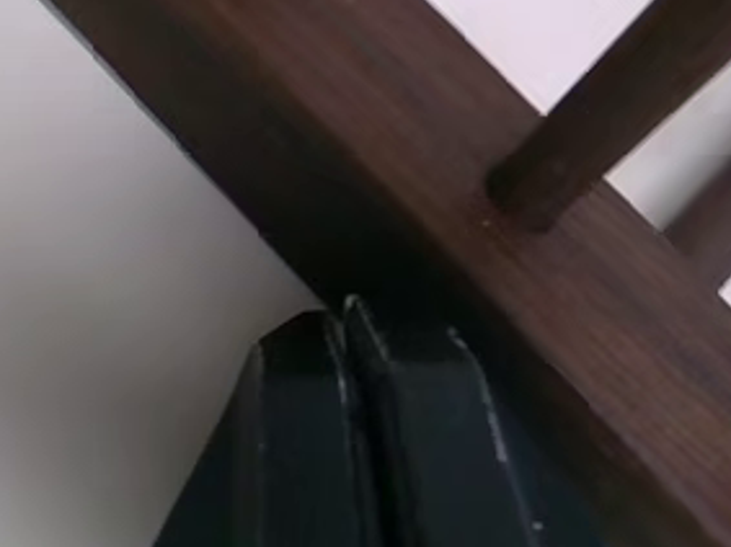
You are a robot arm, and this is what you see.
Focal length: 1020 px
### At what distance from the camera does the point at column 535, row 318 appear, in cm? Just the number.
9.1

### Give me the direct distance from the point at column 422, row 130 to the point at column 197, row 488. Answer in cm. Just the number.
4.4

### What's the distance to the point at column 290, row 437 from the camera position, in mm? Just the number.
69

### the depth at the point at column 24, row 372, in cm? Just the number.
9.4

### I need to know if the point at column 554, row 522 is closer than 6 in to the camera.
Yes

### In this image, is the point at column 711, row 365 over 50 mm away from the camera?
Yes

